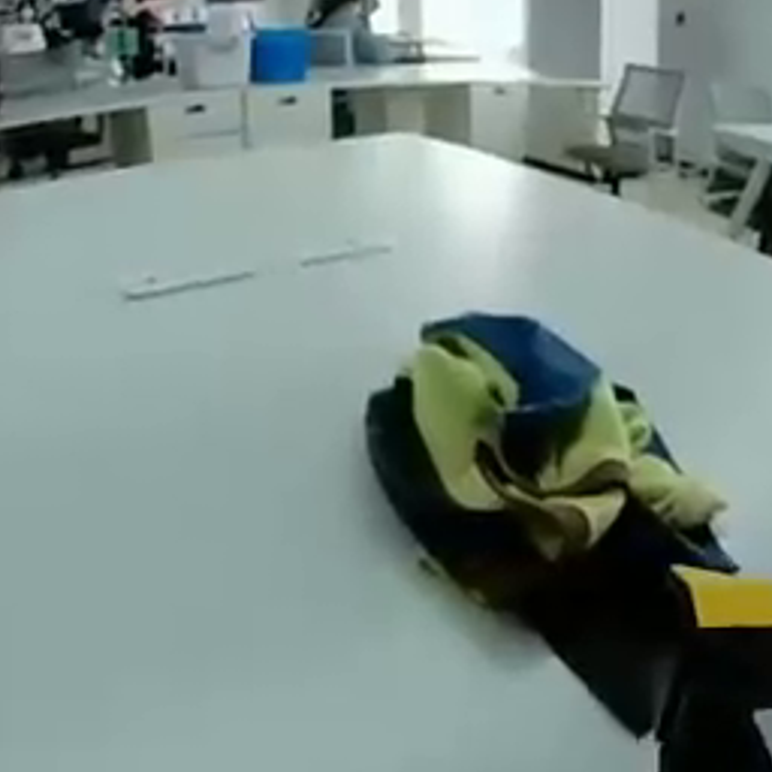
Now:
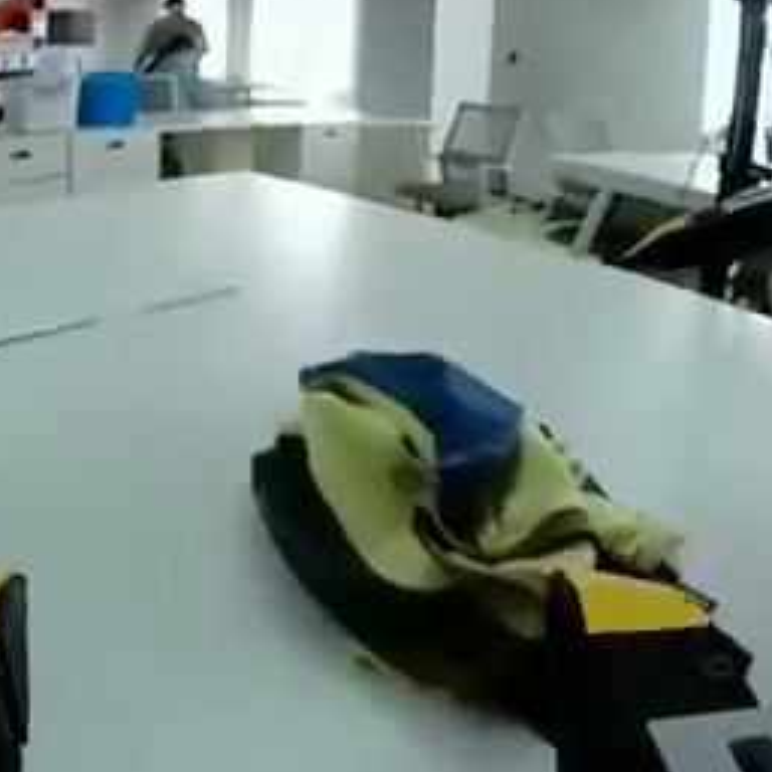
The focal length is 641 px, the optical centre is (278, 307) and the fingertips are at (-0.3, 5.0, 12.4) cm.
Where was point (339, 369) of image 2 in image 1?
[453, 326]
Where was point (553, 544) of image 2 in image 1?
[596, 488]
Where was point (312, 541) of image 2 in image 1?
[406, 472]
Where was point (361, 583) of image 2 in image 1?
[439, 508]
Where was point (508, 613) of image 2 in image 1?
[540, 537]
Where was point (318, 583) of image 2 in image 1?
[408, 509]
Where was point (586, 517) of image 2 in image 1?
[627, 470]
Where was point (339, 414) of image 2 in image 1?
[442, 364]
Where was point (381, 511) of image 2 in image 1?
[462, 448]
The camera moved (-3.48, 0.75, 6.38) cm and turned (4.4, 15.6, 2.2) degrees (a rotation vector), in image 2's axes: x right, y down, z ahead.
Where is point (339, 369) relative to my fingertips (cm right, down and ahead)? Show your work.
Match in image 1: (453, 326)
Lens distortion: too large to triangulate
Depth by eye ≈ 37.1 cm
Right of the camera = (x − centre x) × depth / focal length = (339 − 278) × 37.1 / 641 = 3.5 cm
Down from the camera = (y − centre y) × depth / focal length = (369 − 307) × 37.1 / 641 = 3.6 cm
From the fingertips = (right, down, depth) − fingertips = (3.5, 3.6, 37.1) − (-0.3, 5.0, 12.4) = (3.8, -1.4, 24.7) cm
Would closing now pinch that exact spot? no
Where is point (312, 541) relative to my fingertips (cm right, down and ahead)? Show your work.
Match in image 1: (406, 472)
Lens distortion: small
Without the rotation = (406, 472) rotated by (-4.4, -15.6, -2.2) degrees = (238, 521)
Disparity in x = 238 − 312 = -74 px
Pixels from centre = 238 − 278 = -40 px
Depth = (focal length × move right − pixels from centre × move ahead) / disparity = (641 × (-3.48) − (-40) × 6.38) / (-74) = (-2230.68 − (-255.2)) / (-74) = -1975.48 / (-74) = 26.7 cm
Right of the camera ≈ 1.5 cm
Down from the camera ≈ 10.2 cm
From the fingertips = (right, down, depth) − fingertips = (1.5, 10.2, 26.7) − (-0.3, 5.0, 12.4) = (1.8, 5.2, 14.3) cm
Would closing now pinch that exact spot? no
